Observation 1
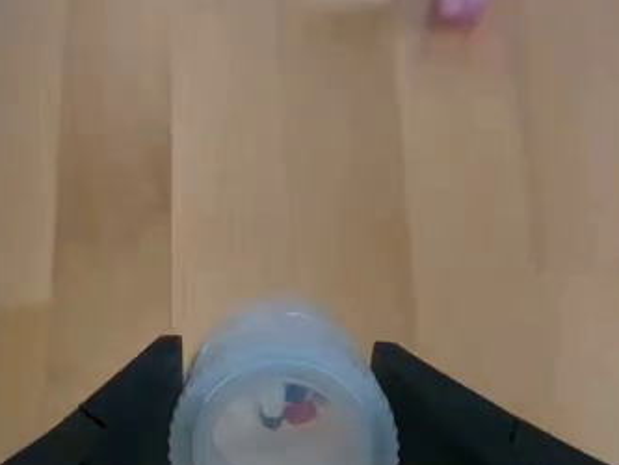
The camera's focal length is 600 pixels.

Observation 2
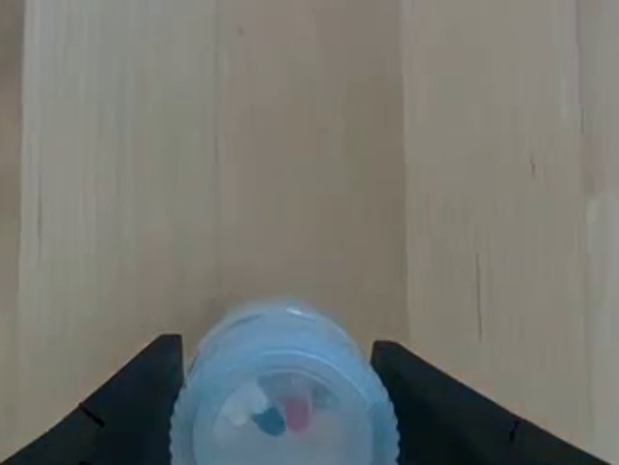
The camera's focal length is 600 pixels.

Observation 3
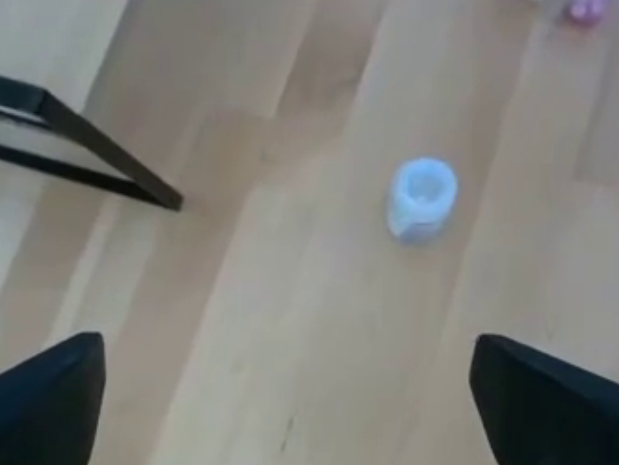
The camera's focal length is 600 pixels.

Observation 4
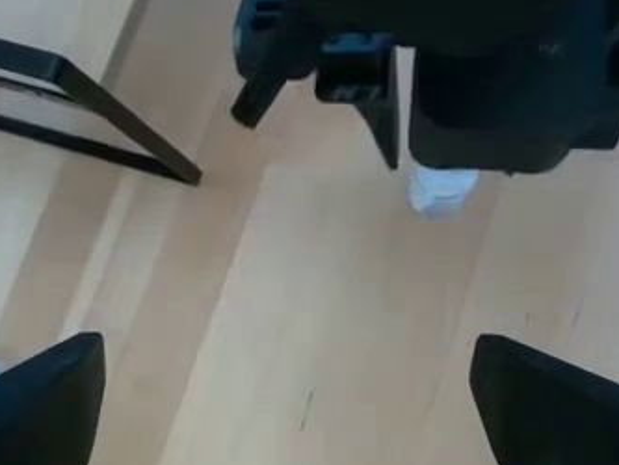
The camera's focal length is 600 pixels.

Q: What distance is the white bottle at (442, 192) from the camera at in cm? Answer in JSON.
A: {"value_cm": 32.7}
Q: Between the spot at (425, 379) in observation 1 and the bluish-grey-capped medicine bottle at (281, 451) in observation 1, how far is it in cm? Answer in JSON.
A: {"value_cm": 2.3}
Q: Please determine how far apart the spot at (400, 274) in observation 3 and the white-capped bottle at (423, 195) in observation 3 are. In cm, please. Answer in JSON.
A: {"value_cm": 5.8}
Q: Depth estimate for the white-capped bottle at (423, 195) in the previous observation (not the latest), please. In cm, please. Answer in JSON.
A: {"value_cm": 33.8}
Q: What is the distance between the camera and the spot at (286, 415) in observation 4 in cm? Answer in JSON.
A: {"value_cm": 35.3}
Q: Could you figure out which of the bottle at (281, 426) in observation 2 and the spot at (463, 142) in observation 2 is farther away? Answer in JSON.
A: {"value": "spot at (463, 142) in observation 2"}
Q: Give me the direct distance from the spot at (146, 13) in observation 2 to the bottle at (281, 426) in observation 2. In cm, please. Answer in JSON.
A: {"value_cm": 10.5}
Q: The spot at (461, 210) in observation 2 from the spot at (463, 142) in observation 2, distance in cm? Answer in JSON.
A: {"value_cm": 1.7}
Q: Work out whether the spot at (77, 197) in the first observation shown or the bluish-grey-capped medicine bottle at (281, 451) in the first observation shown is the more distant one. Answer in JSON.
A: {"value": "spot at (77, 197) in the first observation shown"}
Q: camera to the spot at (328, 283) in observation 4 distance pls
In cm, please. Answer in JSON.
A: {"value_cm": 37.0}
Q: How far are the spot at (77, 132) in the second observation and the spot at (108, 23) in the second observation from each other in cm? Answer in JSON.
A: {"value_cm": 2.7}
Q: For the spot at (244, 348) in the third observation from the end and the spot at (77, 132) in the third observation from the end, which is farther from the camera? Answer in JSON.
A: {"value": "spot at (77, 132) in the third observation from the end"}
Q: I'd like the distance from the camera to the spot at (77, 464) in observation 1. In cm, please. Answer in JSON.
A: {"value_cm": 5.9}
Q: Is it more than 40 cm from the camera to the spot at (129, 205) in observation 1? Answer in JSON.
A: {"value": false}
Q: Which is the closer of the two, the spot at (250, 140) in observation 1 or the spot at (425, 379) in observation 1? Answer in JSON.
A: {"value": "spot at (425, 379) in observation 1"}
